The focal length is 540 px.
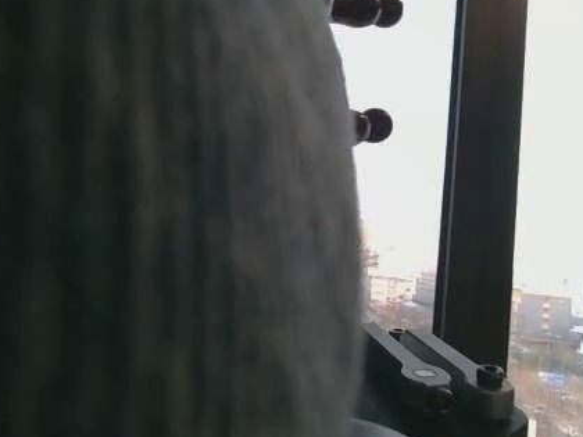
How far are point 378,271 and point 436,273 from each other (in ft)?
0.45

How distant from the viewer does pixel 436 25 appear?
1294mm

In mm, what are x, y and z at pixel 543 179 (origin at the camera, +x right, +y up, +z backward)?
(578, 91, -1266)

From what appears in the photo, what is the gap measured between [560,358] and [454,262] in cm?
31.9

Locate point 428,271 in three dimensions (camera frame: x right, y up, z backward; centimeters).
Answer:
(31.7, -12.1, -128.2)

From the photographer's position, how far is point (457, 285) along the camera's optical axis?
1251 mm

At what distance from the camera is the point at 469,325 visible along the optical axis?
4.095ft

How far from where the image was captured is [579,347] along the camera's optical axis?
125.9 centimetres

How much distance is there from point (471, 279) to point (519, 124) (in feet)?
1.22

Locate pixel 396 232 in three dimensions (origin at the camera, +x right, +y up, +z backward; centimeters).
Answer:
(24.4, -3.1, -128.1)

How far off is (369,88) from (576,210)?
0.55 meters

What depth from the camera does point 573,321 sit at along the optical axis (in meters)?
1.26

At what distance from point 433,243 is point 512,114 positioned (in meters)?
0.35

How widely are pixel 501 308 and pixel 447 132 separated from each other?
1.377ft

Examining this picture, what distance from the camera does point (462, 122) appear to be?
1.26 meters

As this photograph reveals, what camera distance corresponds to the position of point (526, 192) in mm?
1265

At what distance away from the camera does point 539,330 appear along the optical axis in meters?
1.26

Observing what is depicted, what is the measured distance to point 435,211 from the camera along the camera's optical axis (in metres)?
1.28
